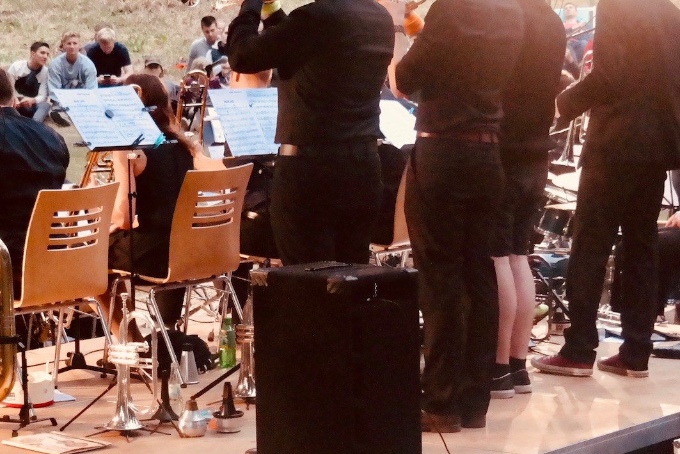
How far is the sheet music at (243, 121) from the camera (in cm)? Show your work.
Opposite edges: (210, 112), (277, 112)
True size ≈ 29.1 cm
Size in the image = 277 − 210 = 67 px
Focal length ≈ 1630 px
Depth = focal length × true size ÷ size in the image = 1630 × 29.1 ÷ 67 = 708.0 cm
